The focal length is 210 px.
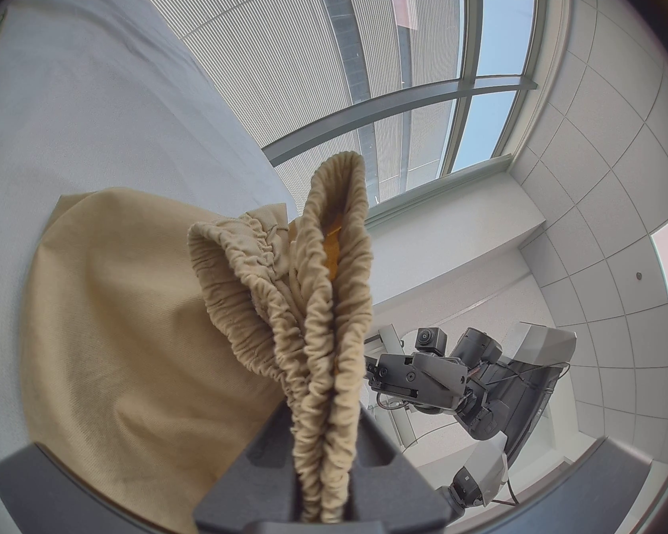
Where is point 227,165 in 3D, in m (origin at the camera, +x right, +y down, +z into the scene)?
(-0.262, -0.259, 0.449)

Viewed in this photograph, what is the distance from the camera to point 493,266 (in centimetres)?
238.4

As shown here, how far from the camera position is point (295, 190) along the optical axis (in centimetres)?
157.2

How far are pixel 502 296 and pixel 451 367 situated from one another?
301.2 centimetres

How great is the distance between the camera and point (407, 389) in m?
0.193

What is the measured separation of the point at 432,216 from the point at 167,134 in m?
2.218

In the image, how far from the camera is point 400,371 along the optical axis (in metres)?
0.211

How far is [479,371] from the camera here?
220 millimetres

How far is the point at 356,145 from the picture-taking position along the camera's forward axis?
1417 mm

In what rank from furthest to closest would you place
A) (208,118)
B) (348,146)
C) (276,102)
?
1. (348,146)
2. (276,102)
3. (208,118)

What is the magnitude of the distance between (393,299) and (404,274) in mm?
283

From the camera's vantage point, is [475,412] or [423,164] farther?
[423,164]

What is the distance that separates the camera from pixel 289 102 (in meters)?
1.030

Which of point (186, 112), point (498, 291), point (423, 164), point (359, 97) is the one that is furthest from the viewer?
point (498, 291)

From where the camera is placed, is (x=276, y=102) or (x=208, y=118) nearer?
(x=208, y=118)

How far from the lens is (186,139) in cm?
29.4

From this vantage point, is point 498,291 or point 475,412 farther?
point 498,291

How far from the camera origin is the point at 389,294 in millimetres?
1934

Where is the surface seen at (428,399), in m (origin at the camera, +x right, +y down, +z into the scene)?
(0.096, 0.128, 0.171)

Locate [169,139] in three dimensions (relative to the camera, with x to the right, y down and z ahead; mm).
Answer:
(-257, -212, 240)

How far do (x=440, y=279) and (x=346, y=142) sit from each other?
1587 millimetres

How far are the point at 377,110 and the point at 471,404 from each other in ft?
4.998

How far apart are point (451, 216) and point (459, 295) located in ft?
3.385
